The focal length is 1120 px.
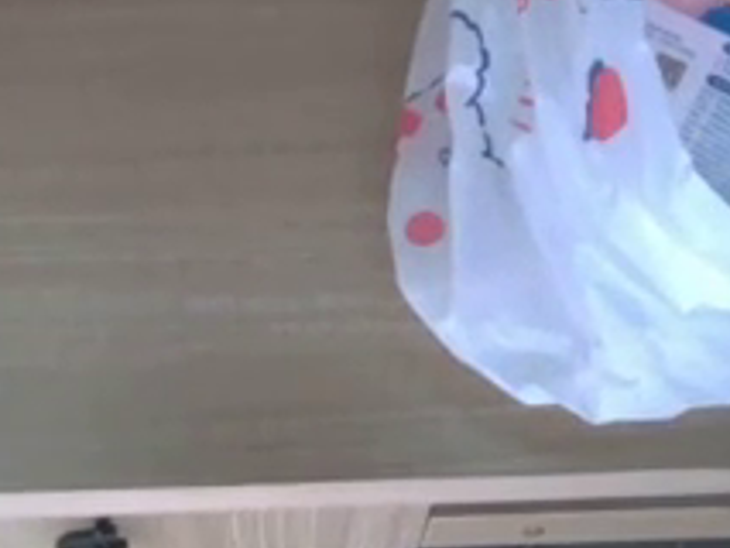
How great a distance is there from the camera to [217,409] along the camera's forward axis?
469mm

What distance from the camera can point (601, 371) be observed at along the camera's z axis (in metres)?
0.444

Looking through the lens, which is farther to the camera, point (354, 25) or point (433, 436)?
point (354, 25)

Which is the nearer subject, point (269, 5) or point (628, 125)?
point (628, 125)

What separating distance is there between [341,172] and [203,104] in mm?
78

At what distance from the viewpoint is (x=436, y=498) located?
0.472 metres

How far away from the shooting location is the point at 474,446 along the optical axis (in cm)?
46.9

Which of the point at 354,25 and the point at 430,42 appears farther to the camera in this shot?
the point at 354,25

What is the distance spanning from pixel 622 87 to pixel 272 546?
0.298 metres

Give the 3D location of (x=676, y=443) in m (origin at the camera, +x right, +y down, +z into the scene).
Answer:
(0.125, 0.070, 0.477)

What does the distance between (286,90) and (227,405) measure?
17.1 centimetres

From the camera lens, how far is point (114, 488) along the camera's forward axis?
1.471 ft

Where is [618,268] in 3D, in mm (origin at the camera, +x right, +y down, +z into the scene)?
(90, -1, 420)

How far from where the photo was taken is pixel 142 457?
0.456m

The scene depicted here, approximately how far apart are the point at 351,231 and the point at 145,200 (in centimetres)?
9.6

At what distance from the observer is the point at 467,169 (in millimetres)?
474

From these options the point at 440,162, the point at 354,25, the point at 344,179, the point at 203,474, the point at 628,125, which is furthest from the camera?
the point at 354,25

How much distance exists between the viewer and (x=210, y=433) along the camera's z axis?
46.4 cm

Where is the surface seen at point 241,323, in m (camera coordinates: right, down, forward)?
(-0.055, 0.022, 0.491)

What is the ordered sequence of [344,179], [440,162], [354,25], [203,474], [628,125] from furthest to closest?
[354,25] > [344,179] > [440,162] > [203,474] > [628,125]

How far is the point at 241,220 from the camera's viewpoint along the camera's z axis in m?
0.519

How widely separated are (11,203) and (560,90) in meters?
0.253

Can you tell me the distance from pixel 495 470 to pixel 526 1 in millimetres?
188
